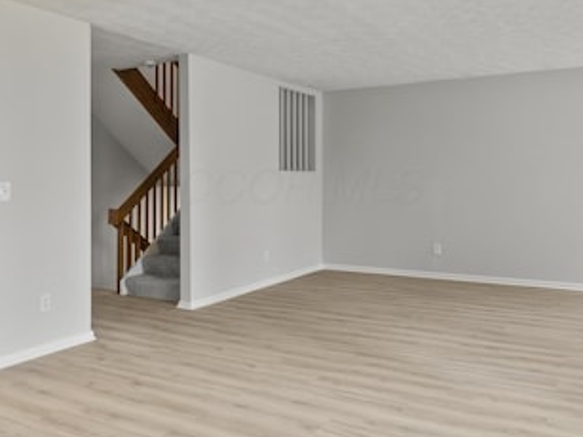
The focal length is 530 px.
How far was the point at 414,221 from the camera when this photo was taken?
6760mm

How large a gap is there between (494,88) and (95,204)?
5319 mm

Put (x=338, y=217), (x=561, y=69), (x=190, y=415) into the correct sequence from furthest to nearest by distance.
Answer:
(x=338, y=217)
(x=561, y=69)
(x=190, y=415)

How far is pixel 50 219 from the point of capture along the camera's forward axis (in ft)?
12.5

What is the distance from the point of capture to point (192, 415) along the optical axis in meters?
2.79

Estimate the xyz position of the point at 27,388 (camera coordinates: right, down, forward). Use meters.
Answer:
(-1.52, 0.97, 3.16)

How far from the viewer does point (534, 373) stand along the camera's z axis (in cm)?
333

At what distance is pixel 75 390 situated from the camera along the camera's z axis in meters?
3.13

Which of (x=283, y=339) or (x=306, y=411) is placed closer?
(x=306, y=411)

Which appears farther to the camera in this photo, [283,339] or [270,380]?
[283,339]

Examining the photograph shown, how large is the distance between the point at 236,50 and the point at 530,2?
2522 mm

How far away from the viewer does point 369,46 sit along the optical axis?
4714 mm

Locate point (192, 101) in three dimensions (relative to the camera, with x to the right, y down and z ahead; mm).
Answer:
(-930, -1121, 4990)

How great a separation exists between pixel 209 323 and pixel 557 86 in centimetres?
455

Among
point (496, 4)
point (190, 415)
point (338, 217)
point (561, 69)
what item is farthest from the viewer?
point (338, 217)

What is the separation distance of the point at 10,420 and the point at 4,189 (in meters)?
1.50

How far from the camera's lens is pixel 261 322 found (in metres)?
4.65

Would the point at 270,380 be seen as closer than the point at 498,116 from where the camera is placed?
Yes

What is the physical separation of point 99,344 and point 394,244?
4.05 meters

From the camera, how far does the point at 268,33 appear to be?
427cm

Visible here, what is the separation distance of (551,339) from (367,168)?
352cm

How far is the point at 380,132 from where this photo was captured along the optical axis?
690cm

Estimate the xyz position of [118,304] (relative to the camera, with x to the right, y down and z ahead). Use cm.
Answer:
(-169, 84, 532)
